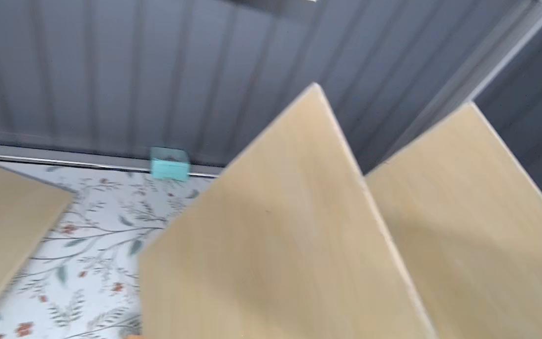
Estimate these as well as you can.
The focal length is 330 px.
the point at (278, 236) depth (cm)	25.2
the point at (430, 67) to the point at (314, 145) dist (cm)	43.7
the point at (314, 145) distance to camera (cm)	25.1
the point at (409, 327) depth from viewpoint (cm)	16.9
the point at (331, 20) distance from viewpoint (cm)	49.1
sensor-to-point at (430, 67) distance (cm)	59.0
